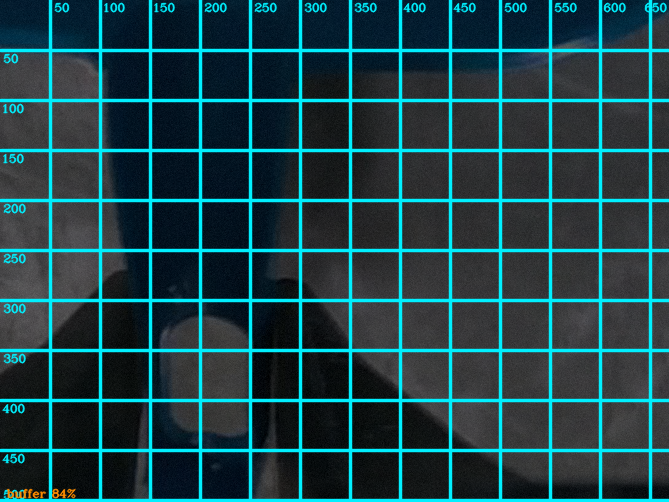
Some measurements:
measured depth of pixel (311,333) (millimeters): 118
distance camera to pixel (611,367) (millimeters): 176
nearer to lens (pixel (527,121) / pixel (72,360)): pixel (72,360)
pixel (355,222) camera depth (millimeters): 156
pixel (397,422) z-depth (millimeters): 90
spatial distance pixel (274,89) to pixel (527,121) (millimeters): 52
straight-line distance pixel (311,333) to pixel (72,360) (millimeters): 29
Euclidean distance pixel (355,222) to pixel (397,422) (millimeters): 69
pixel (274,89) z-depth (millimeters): 106
